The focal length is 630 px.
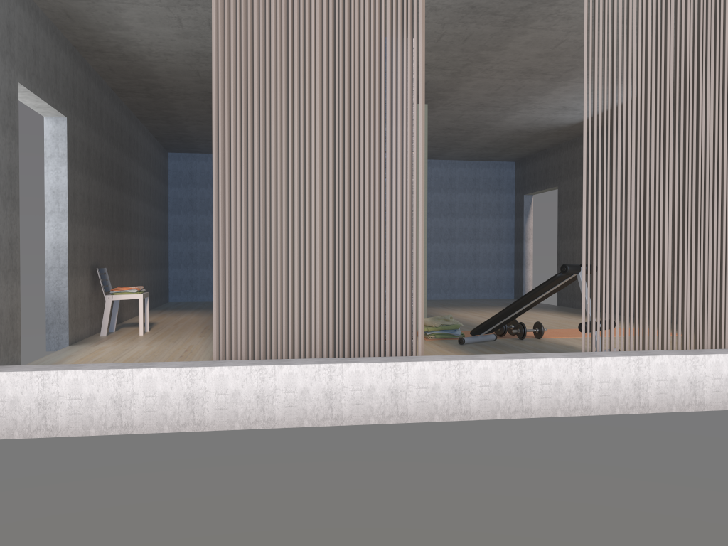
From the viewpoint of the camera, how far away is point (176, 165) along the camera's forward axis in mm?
11677

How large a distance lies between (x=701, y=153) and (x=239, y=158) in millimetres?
2651

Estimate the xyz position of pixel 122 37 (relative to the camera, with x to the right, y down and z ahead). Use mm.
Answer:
(-2156, -2105, 5632)

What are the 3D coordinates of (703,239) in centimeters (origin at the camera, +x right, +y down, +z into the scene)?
(200, -20, 371)

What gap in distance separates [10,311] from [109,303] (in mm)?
2046

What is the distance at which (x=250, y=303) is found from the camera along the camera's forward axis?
3.26 m

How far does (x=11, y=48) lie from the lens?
441 cm

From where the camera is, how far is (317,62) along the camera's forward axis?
3297 millimetres

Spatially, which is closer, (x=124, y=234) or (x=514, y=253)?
(x=124, y=234)

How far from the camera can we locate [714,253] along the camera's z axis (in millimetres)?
3682

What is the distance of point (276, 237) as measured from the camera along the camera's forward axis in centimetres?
331

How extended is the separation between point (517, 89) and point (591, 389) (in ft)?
16.0

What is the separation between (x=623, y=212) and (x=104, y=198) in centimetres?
553

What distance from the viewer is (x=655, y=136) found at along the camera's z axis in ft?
12.0

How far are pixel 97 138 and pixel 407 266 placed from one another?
470 centimetres

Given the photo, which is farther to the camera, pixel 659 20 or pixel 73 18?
pixel 73 18

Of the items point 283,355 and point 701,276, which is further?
point 701,276

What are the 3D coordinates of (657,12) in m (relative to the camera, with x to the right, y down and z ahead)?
(1.68, -1.50, 3.62)

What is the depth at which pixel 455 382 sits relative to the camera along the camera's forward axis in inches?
127

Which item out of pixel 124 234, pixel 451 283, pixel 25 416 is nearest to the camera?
pixel 25 416

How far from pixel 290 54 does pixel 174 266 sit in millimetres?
9058

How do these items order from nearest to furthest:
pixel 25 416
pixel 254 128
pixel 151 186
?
1. pixel 25 416
2. pixel 254 128
3. pixel 151 186

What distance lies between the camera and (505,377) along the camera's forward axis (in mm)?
3274
